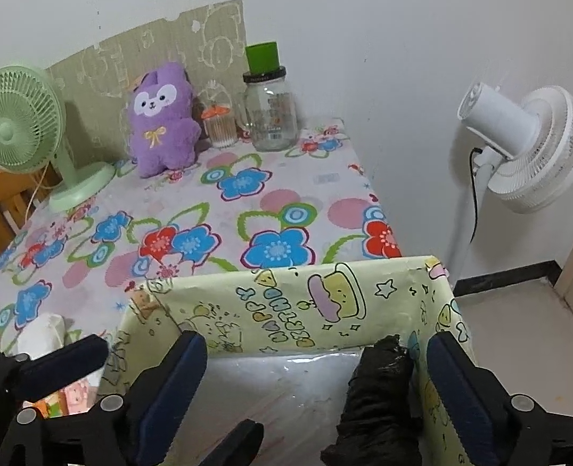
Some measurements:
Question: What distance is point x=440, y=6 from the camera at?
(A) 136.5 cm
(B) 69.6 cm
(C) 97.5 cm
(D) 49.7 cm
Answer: D

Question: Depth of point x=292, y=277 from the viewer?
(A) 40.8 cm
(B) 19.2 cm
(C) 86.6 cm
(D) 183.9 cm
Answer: B

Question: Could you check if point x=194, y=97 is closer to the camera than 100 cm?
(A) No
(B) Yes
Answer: B

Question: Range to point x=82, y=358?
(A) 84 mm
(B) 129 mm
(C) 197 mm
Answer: B

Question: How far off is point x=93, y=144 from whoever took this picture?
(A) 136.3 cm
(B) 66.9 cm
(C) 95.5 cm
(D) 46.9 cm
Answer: B

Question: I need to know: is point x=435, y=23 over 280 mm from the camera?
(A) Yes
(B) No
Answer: A

